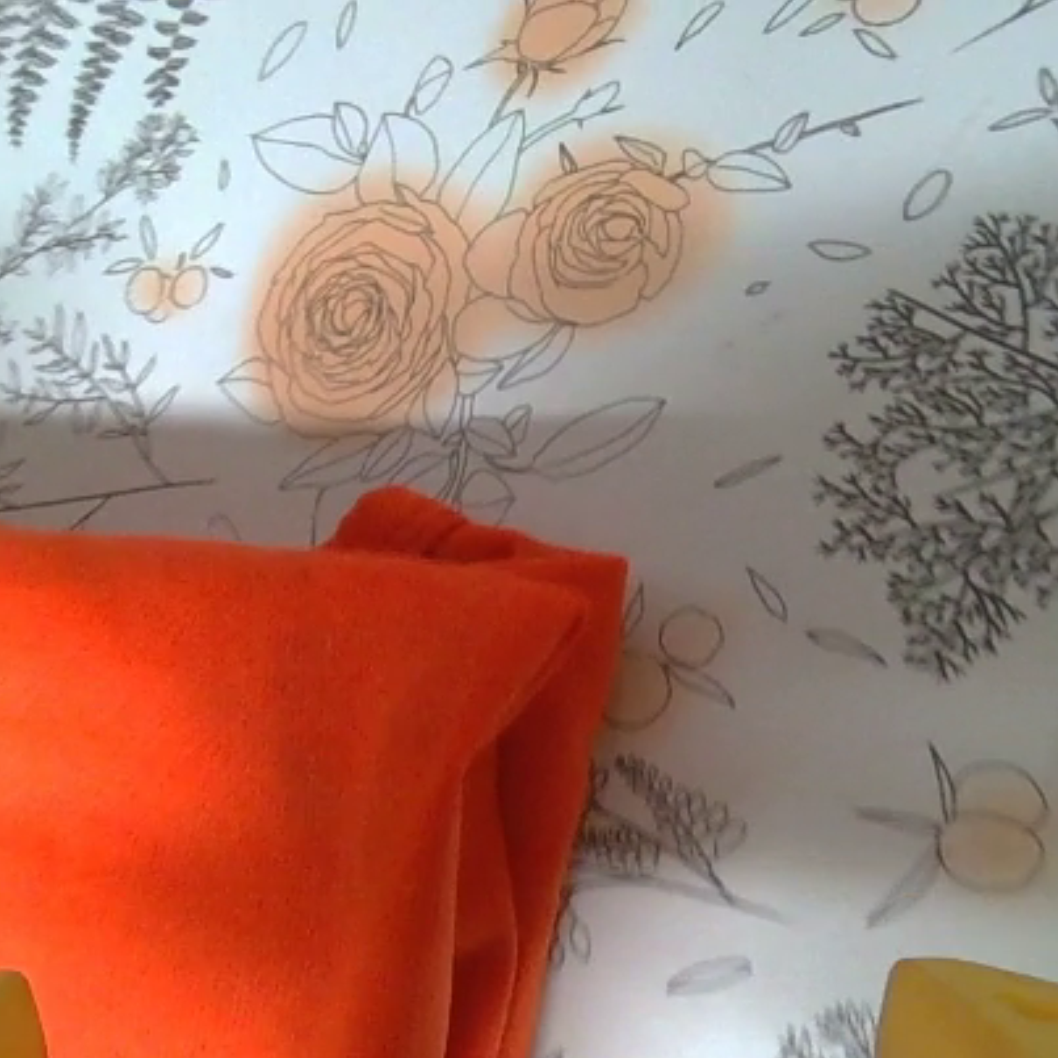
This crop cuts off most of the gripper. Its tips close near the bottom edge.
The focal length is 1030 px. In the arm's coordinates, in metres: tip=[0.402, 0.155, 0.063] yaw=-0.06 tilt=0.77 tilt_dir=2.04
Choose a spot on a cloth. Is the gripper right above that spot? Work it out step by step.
Cloth: pixel (240, 794)
Where the gripper would land: (619, 956)
Error right in the image ≈ -0.035 m
Error up in the image ≈ 0.021 m
Image right, in the arm's axes = (cos(yaw), sin(yaw)) = (cos(-0.06), sin(-0.06)) = (0.998, -0.060)
Image up, in the arm's axes = (-sin(yaw), cos(yaw)) = (0.060, 0.998)
Move = error right × image right + error up × image up = -0.035 × (0.998, -0.060) + 0.021 × (0.060, 0.998) = (-0.034, 0.023) m
New position = tip + move = (0.402, 0.155) + (-0.034, 0.023) = (0.368, 0.178) m
Length of the move = √((-0.034)² + 0.023²) = 0.041 m
Lined up (within 0.02 m)? 0.041 ≥ 0.02, so no
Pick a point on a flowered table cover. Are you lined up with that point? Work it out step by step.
Flowered table cover: pixel (857, 311)
Where the gripper would land: (619, 956)
Error right in the image ≈ 0.037 m
Error up in the image ≈ 0.082 m
Image right, in the arm's axes = (cos(yaw), sin(yaw)) = (cos(-0.06), sin(-0.06)) = (0.998, -0.060)
Image up, in the arm's axes = (-sin(yaw), cos(yaw)) = (0.060, 0.998)
Move = error right × image right + error up × image up = 0.037 × (0.998, -0.060) + 0.082 × (0.060, 0.998) = (0.042, 0.080) m
New position = tip + move = (0.402, 0.155) + (0.042, 0.080) = (0.444, 0.235) m
Length of the move = √(0.042² + 0.080²) = 0.090 m
Lined up (within 0.02 m)? 0.090 ≥ 0.02, so no
